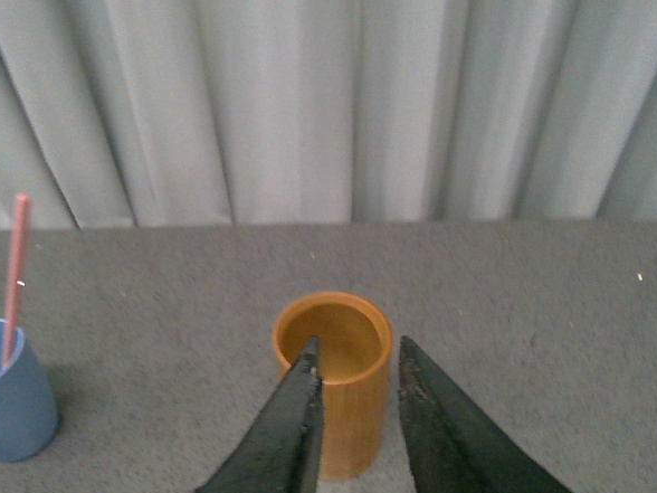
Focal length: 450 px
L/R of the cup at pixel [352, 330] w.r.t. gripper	right
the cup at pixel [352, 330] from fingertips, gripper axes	right 0.021 m, down 0.148 m and forward 0.178 m
